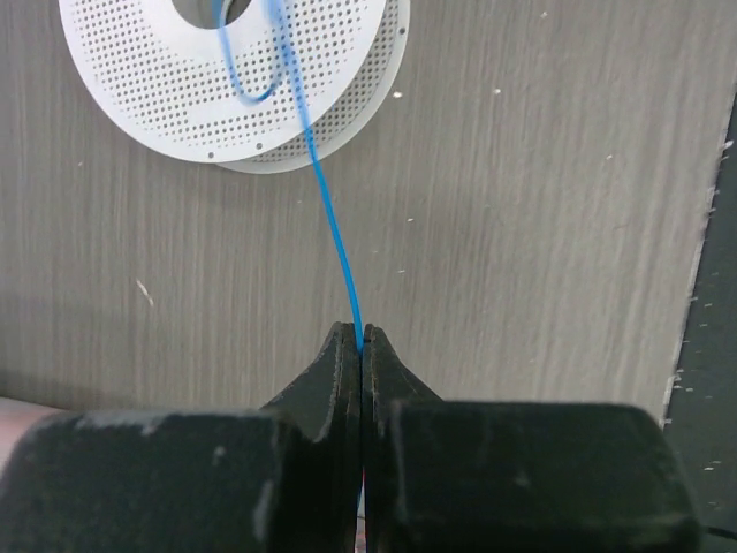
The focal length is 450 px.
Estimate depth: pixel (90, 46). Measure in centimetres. 26.0 cm.
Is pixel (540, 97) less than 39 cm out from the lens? yes
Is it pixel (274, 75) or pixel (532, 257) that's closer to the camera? That's pixel (274, 75).
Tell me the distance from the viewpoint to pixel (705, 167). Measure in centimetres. Roughly 25.6 cm.
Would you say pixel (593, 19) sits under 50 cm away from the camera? yes
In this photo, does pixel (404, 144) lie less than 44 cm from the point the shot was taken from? yes
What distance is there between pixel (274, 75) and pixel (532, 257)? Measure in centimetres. Estimated: 18.5 cm.
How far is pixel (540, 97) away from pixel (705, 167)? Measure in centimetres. I get 10.1 cm.
